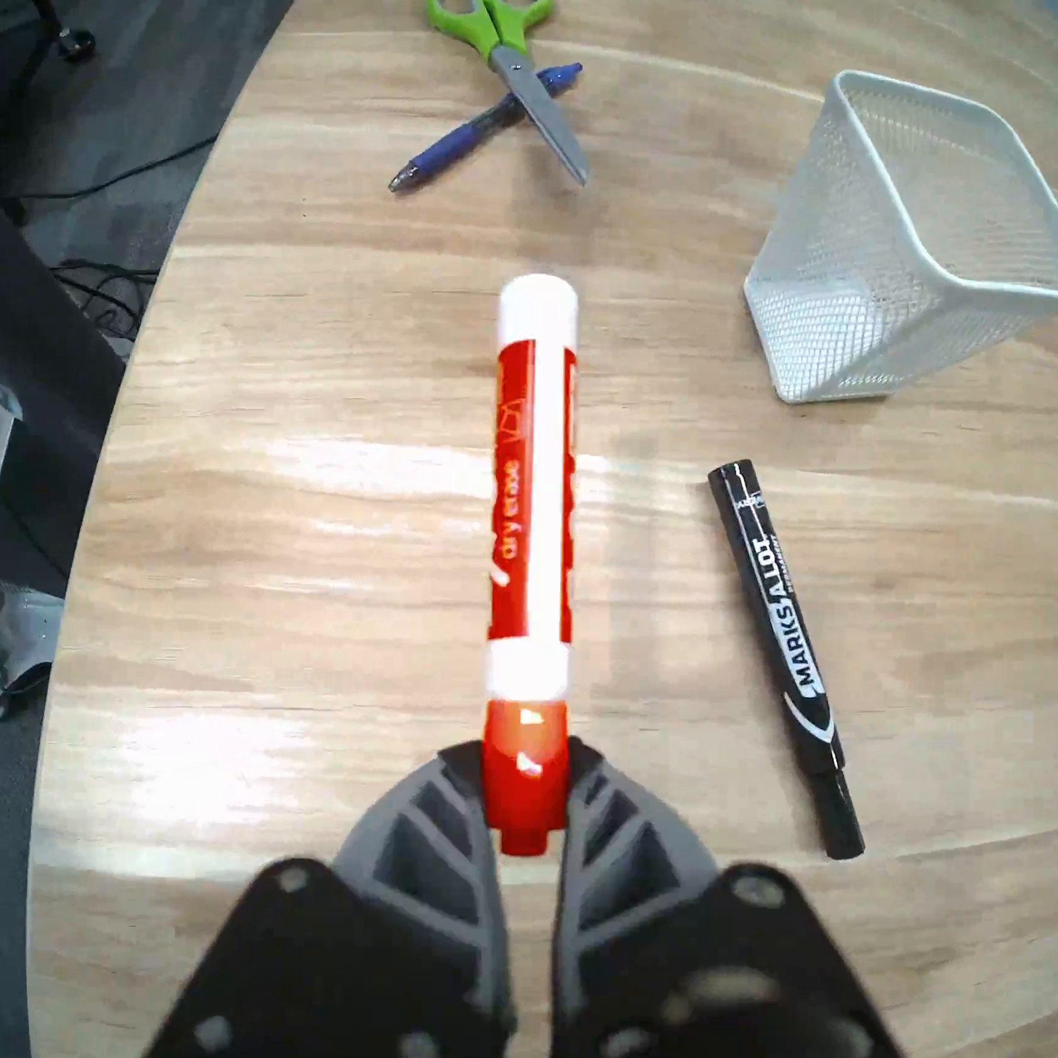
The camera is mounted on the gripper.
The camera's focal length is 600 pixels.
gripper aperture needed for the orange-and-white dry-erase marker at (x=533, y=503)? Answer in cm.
1.5 cm
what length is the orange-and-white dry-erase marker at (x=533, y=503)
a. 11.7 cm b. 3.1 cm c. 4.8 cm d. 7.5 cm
a.
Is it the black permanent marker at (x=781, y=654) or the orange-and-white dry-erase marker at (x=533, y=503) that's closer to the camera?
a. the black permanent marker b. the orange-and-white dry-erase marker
b.
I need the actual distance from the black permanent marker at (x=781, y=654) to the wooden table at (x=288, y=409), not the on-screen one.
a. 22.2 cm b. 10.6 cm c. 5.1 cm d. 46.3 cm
a.
